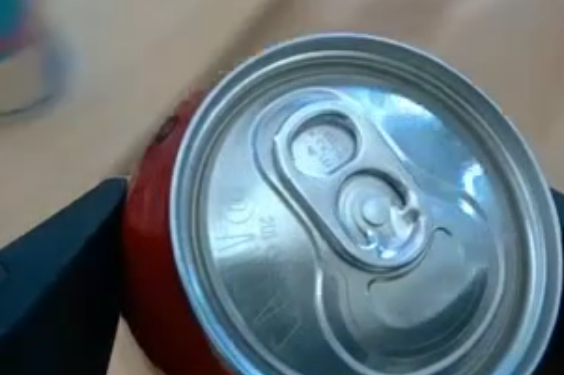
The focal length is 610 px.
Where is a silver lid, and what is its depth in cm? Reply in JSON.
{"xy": [368, 232], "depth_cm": 7.7}
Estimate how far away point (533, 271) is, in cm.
7.9
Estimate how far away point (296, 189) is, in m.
0.077
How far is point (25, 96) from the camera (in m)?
0.276
